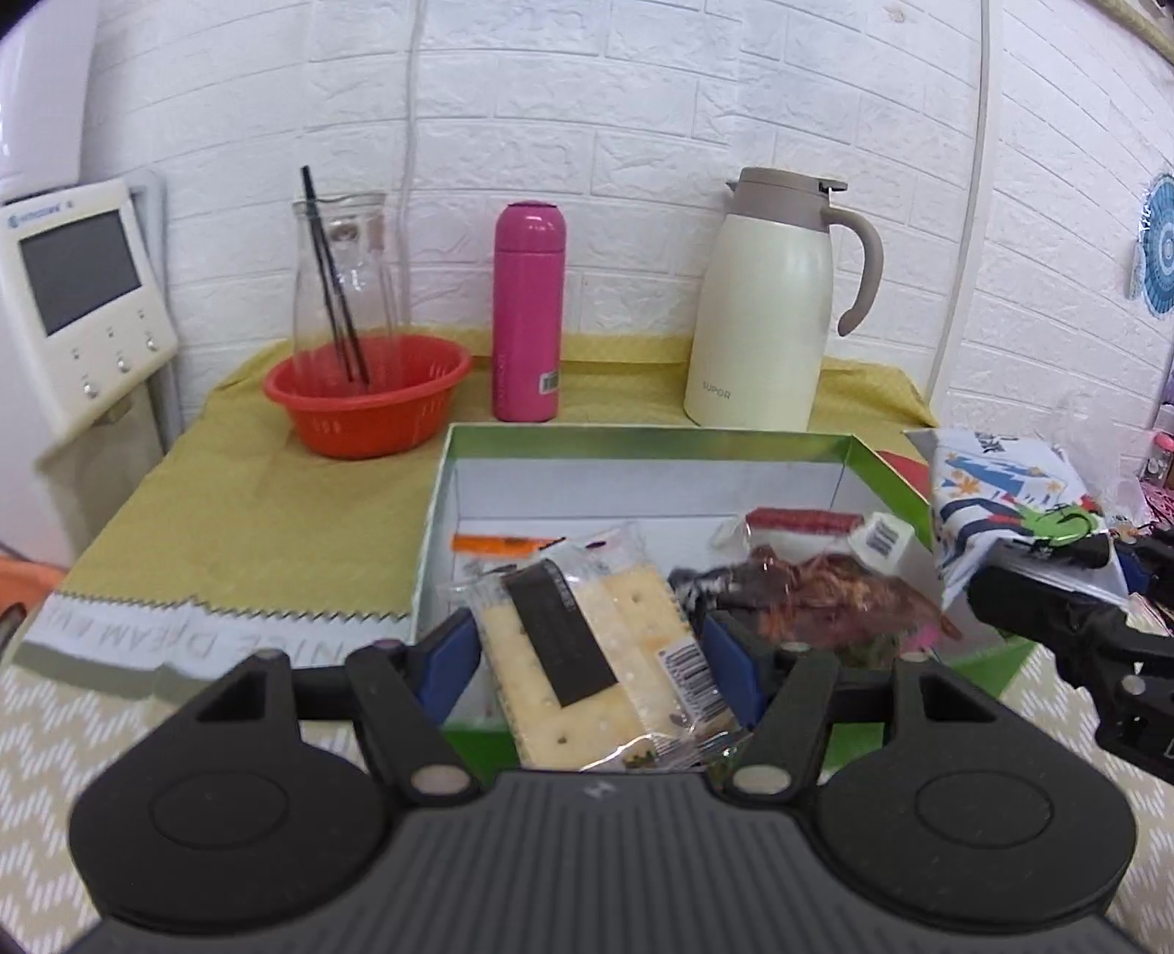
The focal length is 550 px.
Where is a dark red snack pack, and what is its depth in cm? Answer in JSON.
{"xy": [821, 594], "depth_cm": 22.7}
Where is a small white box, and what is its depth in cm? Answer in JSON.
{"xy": [883, 539], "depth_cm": 28.2}
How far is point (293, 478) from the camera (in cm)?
37.4
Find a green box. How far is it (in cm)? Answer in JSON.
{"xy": [645, 443], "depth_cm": 34.1}
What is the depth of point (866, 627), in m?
0.210
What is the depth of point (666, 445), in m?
0.344
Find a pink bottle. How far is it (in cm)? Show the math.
Pixel: (527, 312)
Endpoints: (493, 311), (563, 312)
Size in pixels = sqrt((563 - 493)**2 + (312 - 311)**2) = 70 px
Physical size ~ 6.2 cm
Depth = focal length * physical size / size in pixels = 550 * 6.2 / 70 = 48.7 cm
